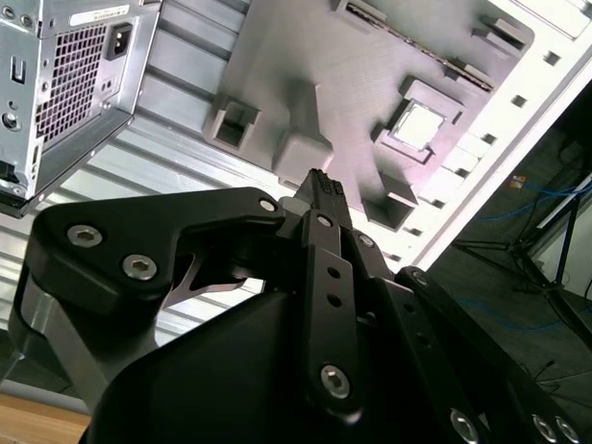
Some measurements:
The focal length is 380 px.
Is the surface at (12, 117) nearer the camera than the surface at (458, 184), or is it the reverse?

the surface at (12, 117)

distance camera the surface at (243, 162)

376 mm

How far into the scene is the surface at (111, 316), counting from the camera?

70 mm

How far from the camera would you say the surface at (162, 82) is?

334 mm

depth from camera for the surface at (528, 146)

364 mm

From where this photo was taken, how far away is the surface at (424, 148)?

347 mm

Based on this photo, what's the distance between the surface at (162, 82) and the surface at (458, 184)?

302 mm

